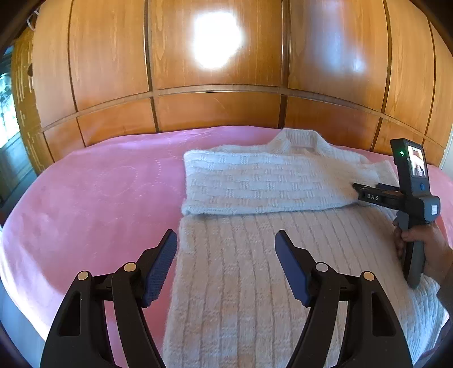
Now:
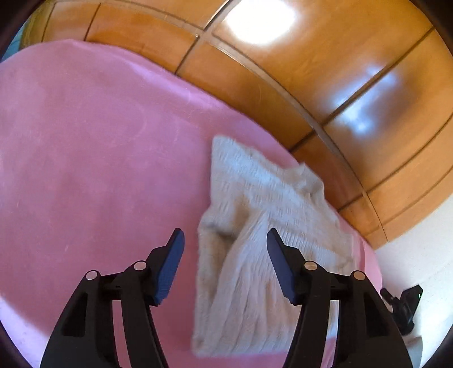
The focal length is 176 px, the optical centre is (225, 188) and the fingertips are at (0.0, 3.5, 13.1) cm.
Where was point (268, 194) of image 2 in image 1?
[241, 169]
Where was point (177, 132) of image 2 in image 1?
[160, 168]
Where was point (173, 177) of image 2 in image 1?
[159, 195]
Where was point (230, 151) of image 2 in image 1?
[195, 157]
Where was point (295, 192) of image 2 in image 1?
[274, 154]
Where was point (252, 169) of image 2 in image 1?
[220, 159]
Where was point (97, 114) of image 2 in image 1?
[106, 184]
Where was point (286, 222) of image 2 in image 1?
[266, 182]
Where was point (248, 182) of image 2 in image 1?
[219, 170]
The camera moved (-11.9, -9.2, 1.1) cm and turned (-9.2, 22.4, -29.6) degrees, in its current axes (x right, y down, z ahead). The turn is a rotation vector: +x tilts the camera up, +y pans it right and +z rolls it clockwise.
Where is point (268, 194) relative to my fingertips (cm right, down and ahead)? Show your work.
In image 1: (241, 169)
Lens distortion: small
Corrected for the turn = (241, 169) rotated by (9.2, -22.4, 29.6) degrees = (189, 132)
Shift in x = 189 − 268 = -79 px
Pixels from centre = 189 − 225 = -36 px
Depth = (focal length × move right − pixels from centre × move ahead) ÷ shift = (176 × (-11.9) − (-36) × 1.1) ÷ (-79) = (-2094.4 − (-39.6)) ÷ (-79) = -2054.8 ÷ (-79) = 26.0 cm
Right of the camera ≈ 6.5 cm
Down from the camera ≈ 1.0 cm
From the fingertips = (right, down, depth) − fingertips = (6.5, 1.0, 26.0) − (0.0, 3.5, 13.1) = (6.5, -2.5, 12.9) cm
Between the fingers? no
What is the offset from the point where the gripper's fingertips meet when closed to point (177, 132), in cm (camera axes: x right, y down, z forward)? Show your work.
In image 1: (160, 168)
Lens distortion: small
Corrected for the turn = (160, 168) rotated by (9.2, -22.4, 29.6) degrees = (95, 70)
Shift in x = 95 − 177 = -82 px
Pixels from centre = 95 − 225 = -130 px
Depth = (focal length × move right − pixels from centre × move ahead) ÷ shift = (176 × (-11.9) − (-130) × 1.1) ÷ (-82) = (-2094.4 − (-143)) ÷ (-82) = -1951.4 ÷ (-82) = 23.8 cm
Right of the camera ≈ -6.9 cm
Down from the camera ≈ -8.0 cm
From the fingertips = (right, down, depth) − fingertips = (-6.9, -8.0, 23.8) − (0.0, 3.5, 13.1) = (-6.9, -11.5, 10.7) cm
Between the fingers? no
